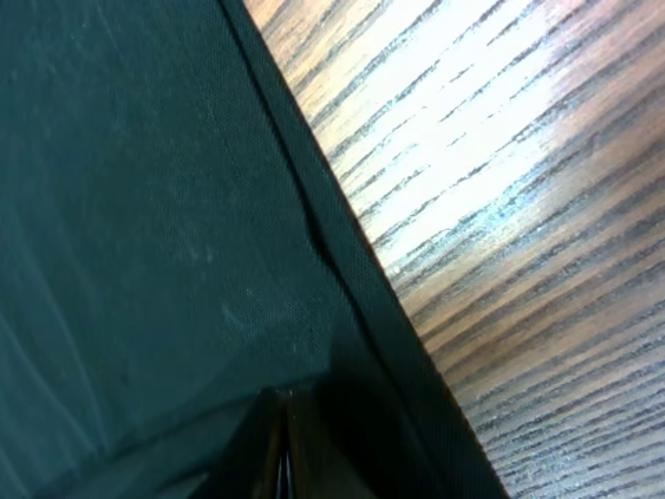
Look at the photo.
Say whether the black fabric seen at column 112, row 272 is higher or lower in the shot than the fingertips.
Higher
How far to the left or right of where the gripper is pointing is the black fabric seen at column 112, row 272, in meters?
Left 0.06 meters
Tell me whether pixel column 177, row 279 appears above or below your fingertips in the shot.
Above
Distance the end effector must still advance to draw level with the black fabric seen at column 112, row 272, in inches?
Approx. 3 inches
